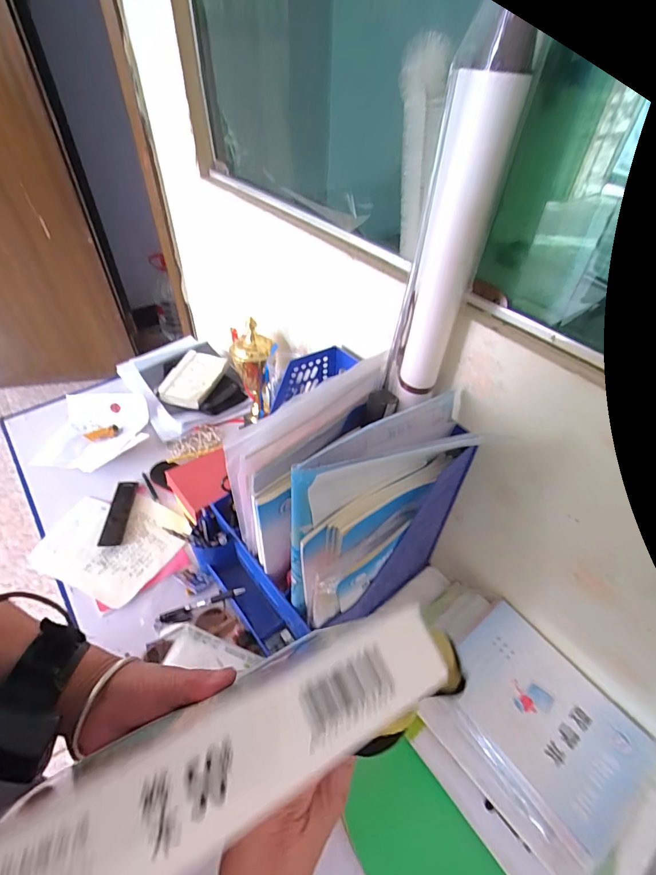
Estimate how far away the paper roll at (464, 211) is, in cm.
41.0
